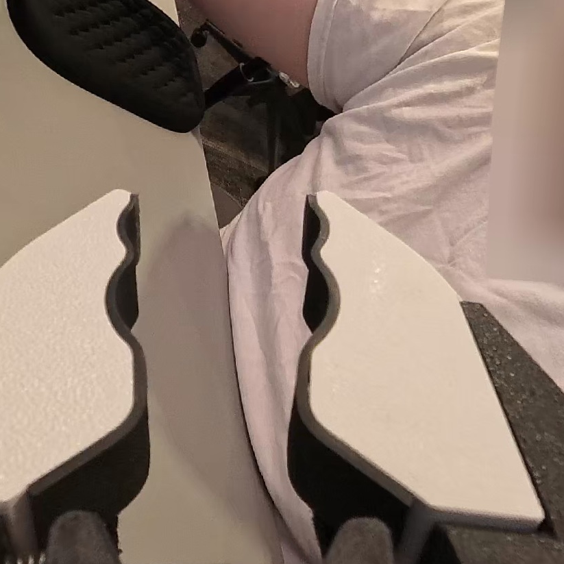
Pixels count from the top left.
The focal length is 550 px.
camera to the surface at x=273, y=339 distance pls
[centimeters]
41.6 cm
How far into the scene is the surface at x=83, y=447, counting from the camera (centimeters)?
6.8 cm
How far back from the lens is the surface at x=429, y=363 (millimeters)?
86 mm
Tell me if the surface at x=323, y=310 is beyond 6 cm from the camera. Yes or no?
yes
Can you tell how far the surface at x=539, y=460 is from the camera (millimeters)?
74 mm
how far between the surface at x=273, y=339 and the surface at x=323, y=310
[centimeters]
31.7 cm
